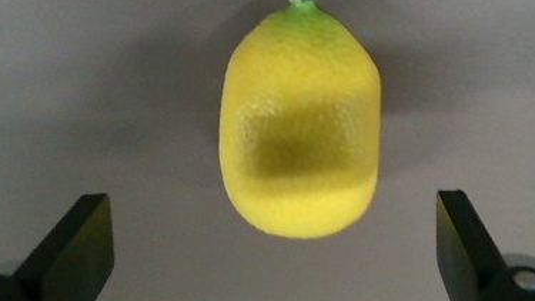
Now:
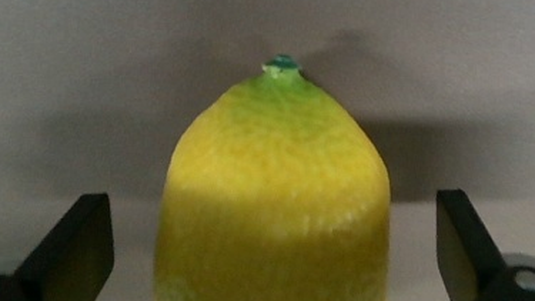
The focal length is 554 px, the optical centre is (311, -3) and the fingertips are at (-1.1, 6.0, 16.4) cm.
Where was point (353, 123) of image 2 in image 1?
[354, 40]
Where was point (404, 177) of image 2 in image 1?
[397, 87]
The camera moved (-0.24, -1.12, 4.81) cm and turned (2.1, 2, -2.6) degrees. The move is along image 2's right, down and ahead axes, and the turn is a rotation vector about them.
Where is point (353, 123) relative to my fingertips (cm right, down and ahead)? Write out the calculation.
In image 1: (354, 40)
Lens distortion: small
Corrected for the turn = (354, 40) rotated by (-2.1, -2, 2.6) degrees = (332, 62)
Shift in y = 62 - 123 = -61 px
Pixels from centre = 62 - (-3) = 65 px
Depth = (focal length * move down - pixels from centre * move ahead) / shift = (554 * (-1.12) - 65 * 4.81) / (-61) = (-620.48 - 312.65) / (-61) = -933.13 / (-61) = 15.3 cm
Right of the camera = (x - centre x) * depth / focal length = (353 - 311) * 15.3 / 554 = 1.2 cm
Down from the camera = (y - centre y) * depth / focal length = (123 - (-3)) * 15.3 / 554 = 3.5 cm
From the fingertips = (right, down, depth) - fingertips = (1.2, 3.5, 15.3) - (-1.1, 6.0, 16.4) = (2.3, -2.5, -1.1) cm
Would closing now pinch that exact spot? no
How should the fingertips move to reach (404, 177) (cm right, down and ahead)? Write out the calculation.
In image 1: (397, 87)
Lens distortion: small
Corrected for the turn = (397, 87) rotated by (-2.1, -2, 2.6) degrees = (373, 111)
Shift in y = 111 - 177 = -66 px
Pixels from centre = 111 - (-3) = 114 px
Depth = (focal length * move down - pixels from centre * move ahead) / shift = (554 * (-1.12) - 114 * 4.81) / (-66) = (-620.48 - 548.34) / (-66) = -1168.82 / (-66) = 17.7 cm
Right of the camera = (x - centre x) * depth / focal length = (404 - 311) * 17.7 / 554 = 3.0 cm
Down from the camera = (y - centre y) * depth / focal length = (177 - (-3)) * 17.7 / 554 = 5.8 cm
From the fingertips = (right, down, depth) - fingertips = (3.0, 5.8, 17.7) - (-1.1, 6.0, 16.4) = (4.1, -0.2, 1.3) cm
Would closing now pinch that exact spot? maybe
